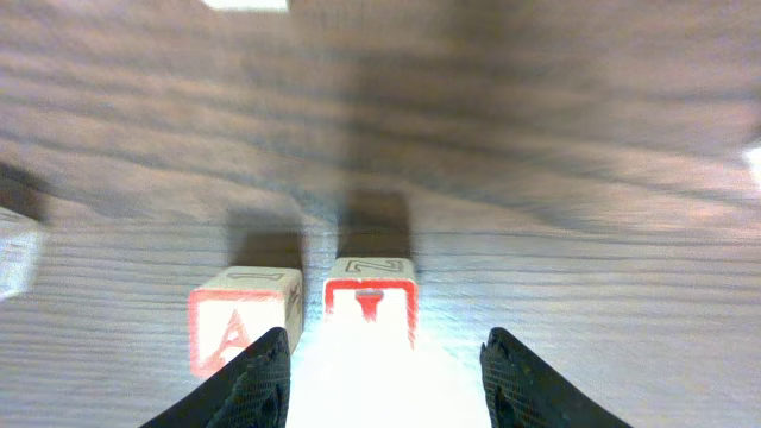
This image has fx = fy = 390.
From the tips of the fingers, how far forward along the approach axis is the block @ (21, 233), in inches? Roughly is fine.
2 in
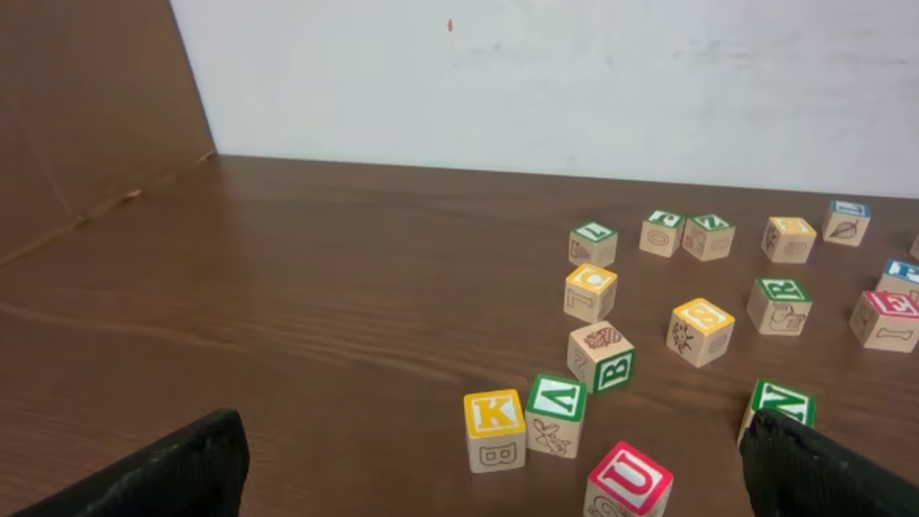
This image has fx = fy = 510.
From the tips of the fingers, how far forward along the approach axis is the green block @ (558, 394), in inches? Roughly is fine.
6 in
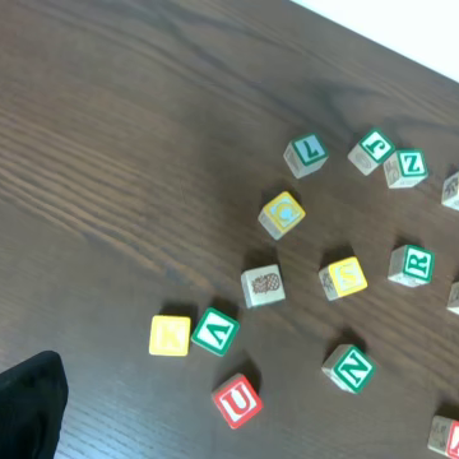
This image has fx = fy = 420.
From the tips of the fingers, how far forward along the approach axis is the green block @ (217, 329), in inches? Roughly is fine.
8 in
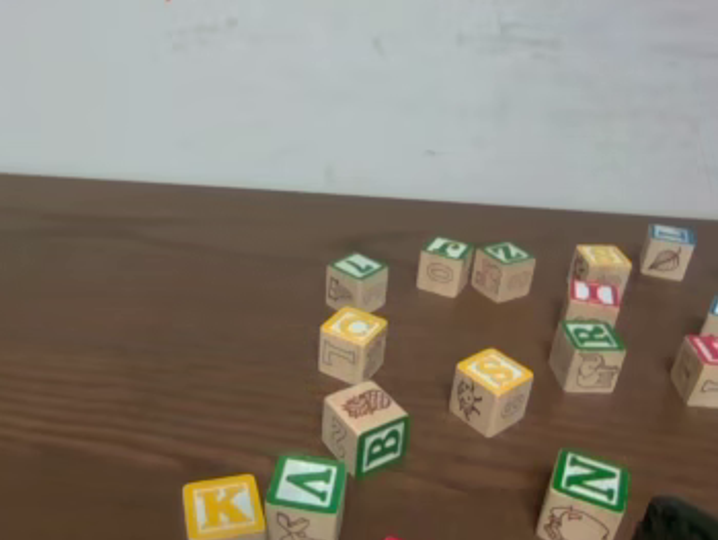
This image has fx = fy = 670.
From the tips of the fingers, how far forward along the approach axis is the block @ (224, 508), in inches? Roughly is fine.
5 in
